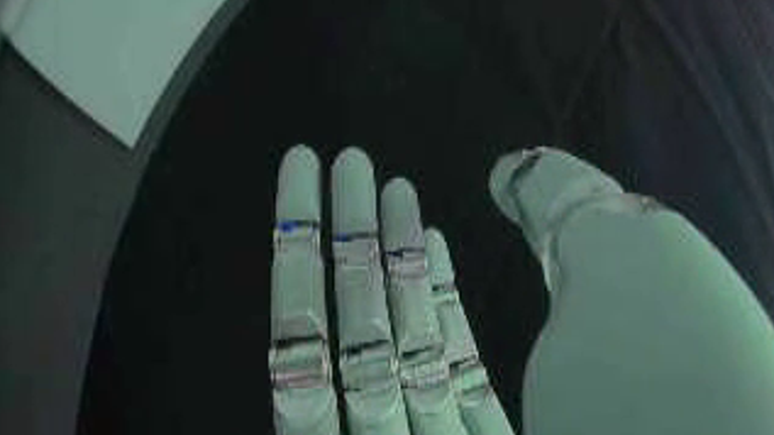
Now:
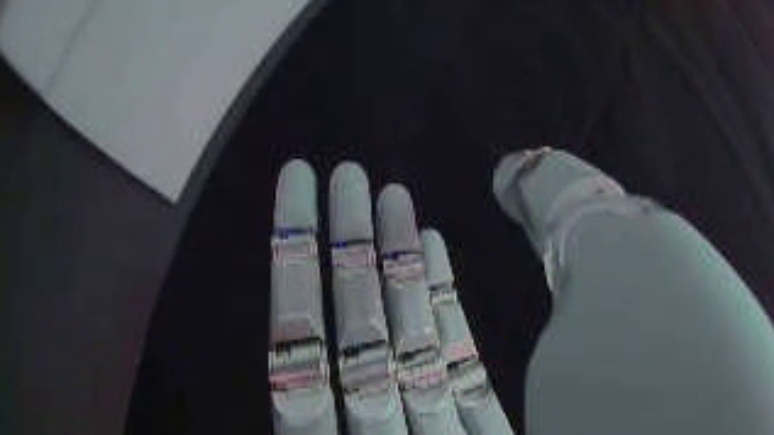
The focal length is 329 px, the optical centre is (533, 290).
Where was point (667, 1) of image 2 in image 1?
out of view
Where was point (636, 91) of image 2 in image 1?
[625, 69]
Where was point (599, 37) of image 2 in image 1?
[590, 12]
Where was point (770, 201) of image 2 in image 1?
[759, 192]
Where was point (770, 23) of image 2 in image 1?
[768, 15]
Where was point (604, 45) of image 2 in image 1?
[595, 20]
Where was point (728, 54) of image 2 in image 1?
[724, 41]
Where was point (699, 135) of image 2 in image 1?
[689, 119]
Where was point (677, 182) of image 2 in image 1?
[664, 163]
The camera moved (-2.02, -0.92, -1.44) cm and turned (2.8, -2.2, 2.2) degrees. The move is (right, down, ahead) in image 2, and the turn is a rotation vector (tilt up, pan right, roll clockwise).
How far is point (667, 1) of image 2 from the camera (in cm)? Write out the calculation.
Same point in image 1: out of view, so can't triangulate
Depth by eye ≈ 86.9 cm
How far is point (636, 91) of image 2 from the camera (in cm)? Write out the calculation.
Same point in image 1: (625, 69)
Lens distortion: too large to triangulate
Depth by eye ≈ 77.8 cm
